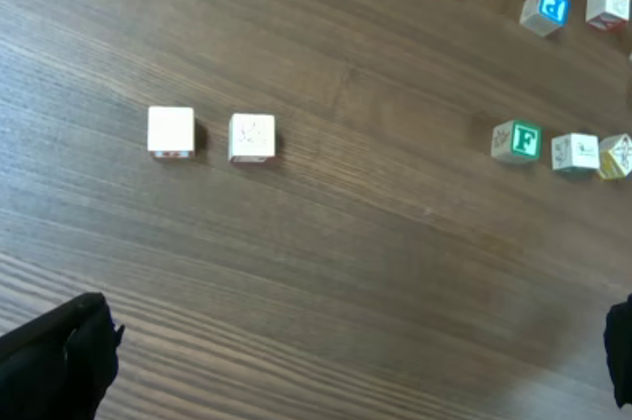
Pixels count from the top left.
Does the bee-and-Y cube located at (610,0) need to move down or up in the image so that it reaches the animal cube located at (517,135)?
down

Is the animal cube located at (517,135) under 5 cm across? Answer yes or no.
yes

